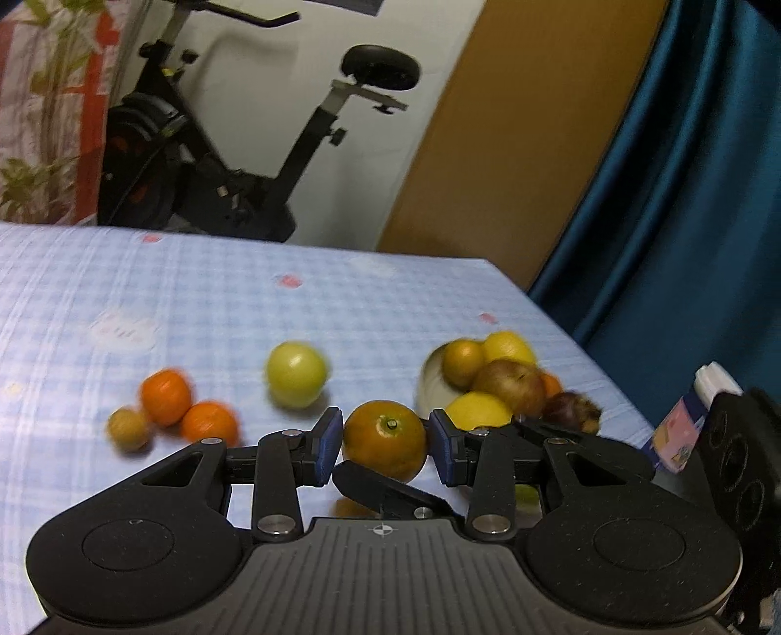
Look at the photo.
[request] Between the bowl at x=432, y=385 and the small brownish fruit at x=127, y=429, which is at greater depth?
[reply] The bowl.
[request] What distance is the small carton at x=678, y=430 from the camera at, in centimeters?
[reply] 28.0 cm.
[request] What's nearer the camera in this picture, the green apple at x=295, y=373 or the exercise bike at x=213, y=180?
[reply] The green apple.
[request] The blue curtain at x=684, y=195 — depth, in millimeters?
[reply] 427 mm.
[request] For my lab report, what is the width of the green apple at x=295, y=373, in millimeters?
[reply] 43 mm.
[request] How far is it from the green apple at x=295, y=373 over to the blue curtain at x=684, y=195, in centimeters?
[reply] 63.7 cm.
